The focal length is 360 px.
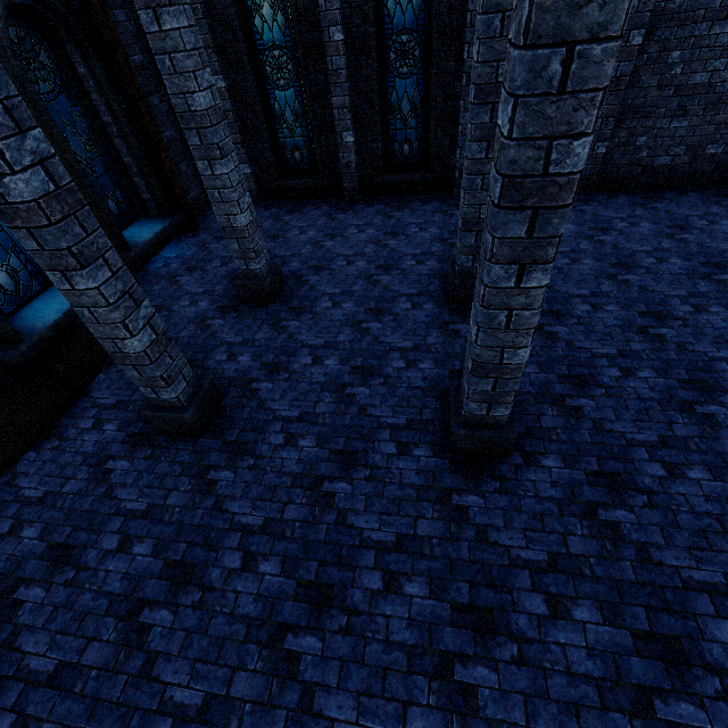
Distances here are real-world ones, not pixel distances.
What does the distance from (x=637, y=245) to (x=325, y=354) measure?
664cm

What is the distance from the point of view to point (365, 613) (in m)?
3.41

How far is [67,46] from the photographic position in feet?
22.3

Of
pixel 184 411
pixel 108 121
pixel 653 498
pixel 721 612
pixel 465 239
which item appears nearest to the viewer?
pixel 721 612

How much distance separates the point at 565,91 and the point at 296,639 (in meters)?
4.53

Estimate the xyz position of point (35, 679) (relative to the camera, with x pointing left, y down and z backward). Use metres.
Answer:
(2.98, 2.86, -3.30)

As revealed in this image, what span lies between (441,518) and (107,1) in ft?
38.0

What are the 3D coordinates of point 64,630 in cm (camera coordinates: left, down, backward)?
(292, 260, -355)

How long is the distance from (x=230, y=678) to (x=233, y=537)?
3.98 feet

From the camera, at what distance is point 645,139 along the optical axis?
8.35 m

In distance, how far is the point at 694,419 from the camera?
4477 millimetres

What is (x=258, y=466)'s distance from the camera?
15.1ft

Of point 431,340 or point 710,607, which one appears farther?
point 431,340

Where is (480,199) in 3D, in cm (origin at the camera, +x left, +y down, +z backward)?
(-169, -238, -527)

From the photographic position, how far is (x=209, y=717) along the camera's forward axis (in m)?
3.01

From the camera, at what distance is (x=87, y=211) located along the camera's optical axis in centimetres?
330

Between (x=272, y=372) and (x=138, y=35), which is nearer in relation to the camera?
(x=272, y=372)

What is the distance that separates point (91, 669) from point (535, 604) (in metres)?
4.09

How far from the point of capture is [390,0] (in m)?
7.68

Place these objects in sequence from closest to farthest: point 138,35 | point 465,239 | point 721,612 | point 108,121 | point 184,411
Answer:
point 721,612
point 184,411
point 465,239
point 108,121
point 138,35

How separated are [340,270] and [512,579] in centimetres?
620

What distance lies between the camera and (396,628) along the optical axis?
330cm
